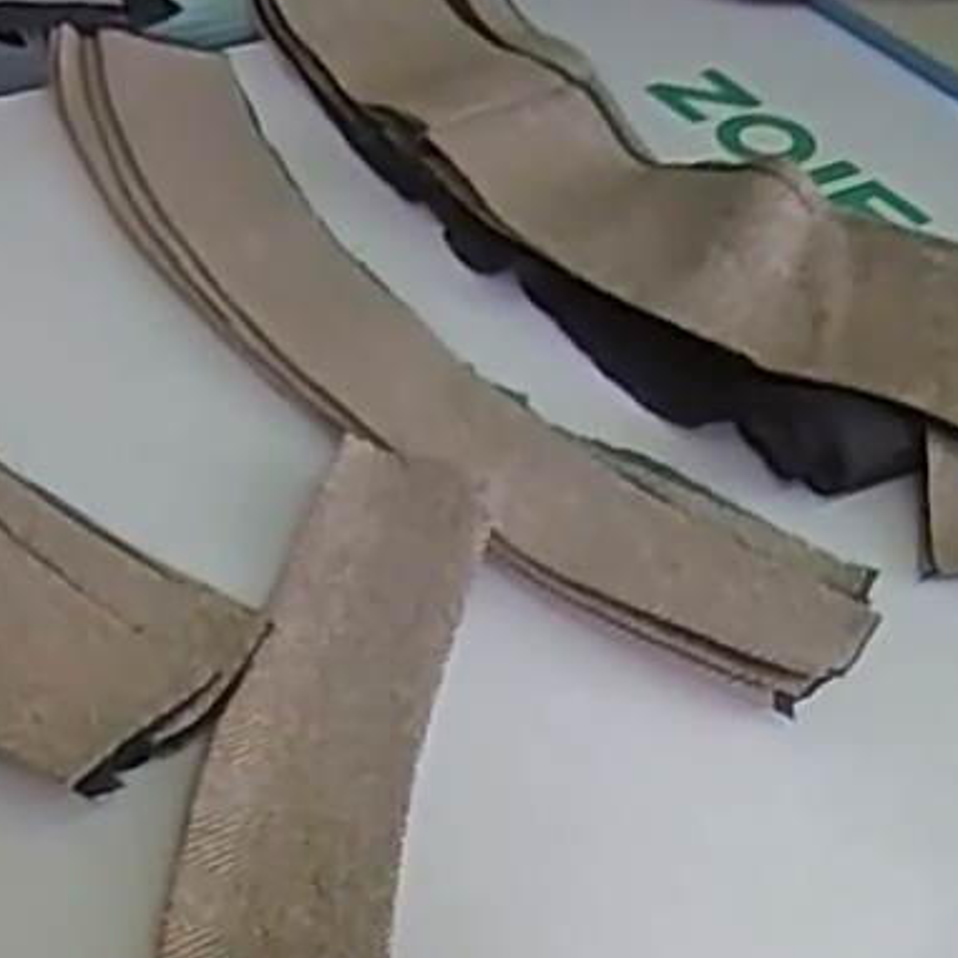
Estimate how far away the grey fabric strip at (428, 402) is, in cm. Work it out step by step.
Edges: (51, 41), (842, 674)
Actual size ≈ 31.8 cm
Size in the image = √((842 - 51)² + (674 - 41)²) = 1013 px
Focal length ≈ 1550 px
Depth = focal length × actual size / size in the image = 1550 × 31.8 / 1013 = 48.7 cm
